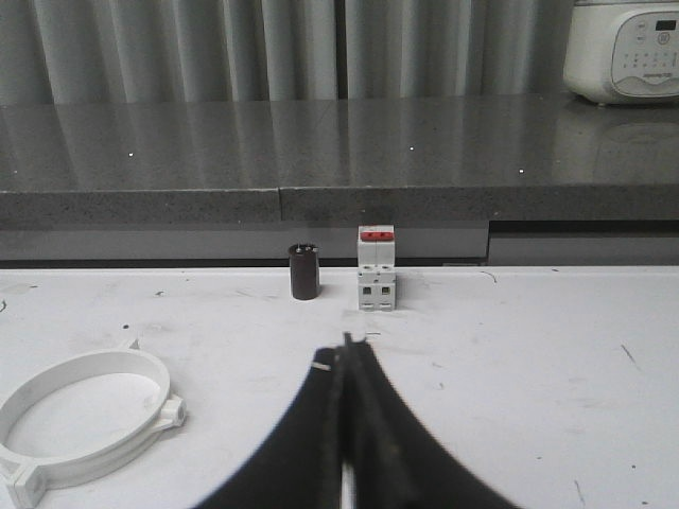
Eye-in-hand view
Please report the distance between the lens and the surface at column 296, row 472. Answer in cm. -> about 7 cm
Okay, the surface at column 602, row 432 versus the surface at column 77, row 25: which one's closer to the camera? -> the surface at column 602, row 432
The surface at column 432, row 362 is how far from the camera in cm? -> about 43 cm
